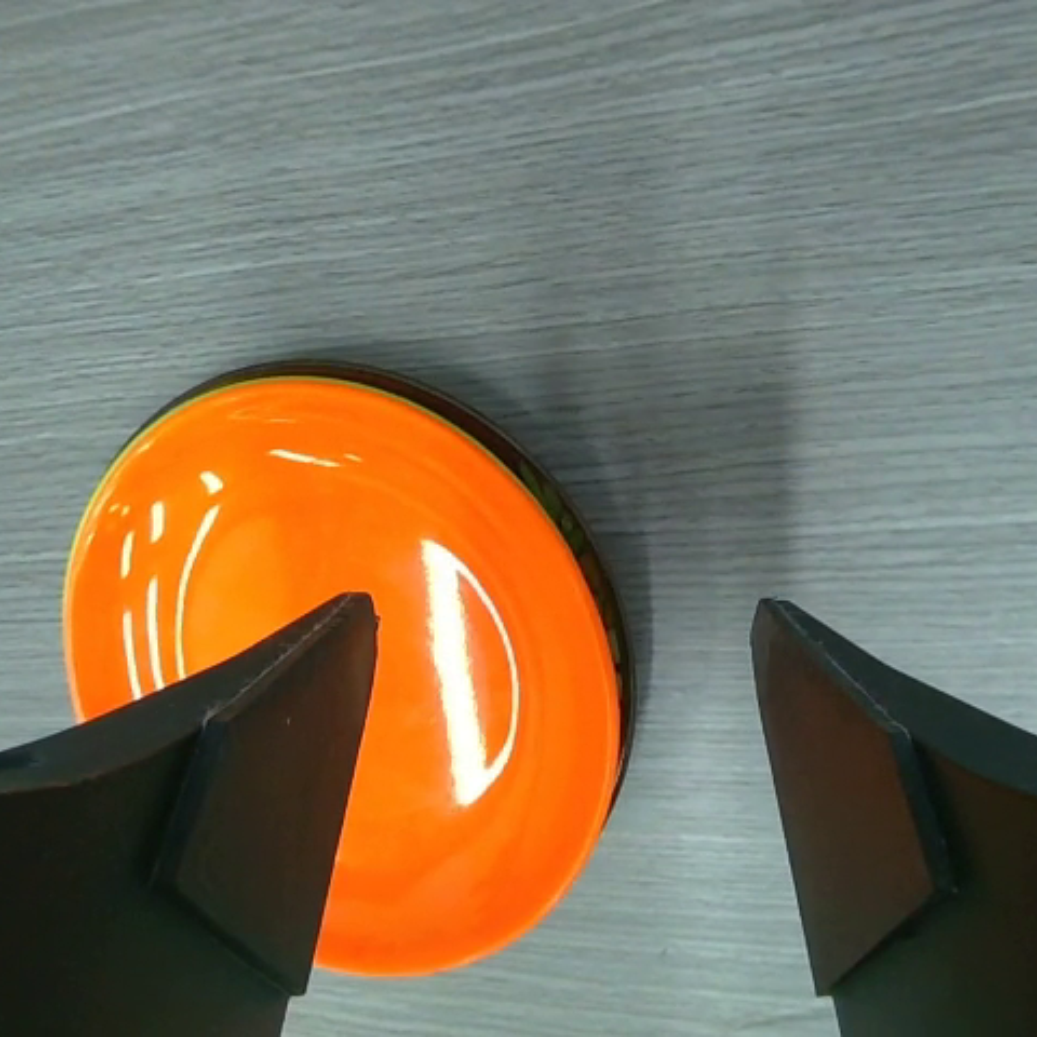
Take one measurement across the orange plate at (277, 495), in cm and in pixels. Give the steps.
Physical size ≈ 14.8 cm
Edges: (140, 434), (571, 880)
Apparent size = √((571 - 140)² + (880 - 434)²) = 620 px
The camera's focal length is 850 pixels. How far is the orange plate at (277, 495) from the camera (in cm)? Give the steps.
Distance from the camera = focal length × physical size / apparent size = 850 × 14.8 / 620 = 20.3 cm
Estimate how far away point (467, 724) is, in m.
0.208
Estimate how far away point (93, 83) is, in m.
0.220
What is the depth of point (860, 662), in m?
0.111
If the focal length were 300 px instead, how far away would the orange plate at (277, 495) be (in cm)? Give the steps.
Distance from the camera = focal length × physical size / apparent size = 300 × 14.8 / 620 = 7.2 cm
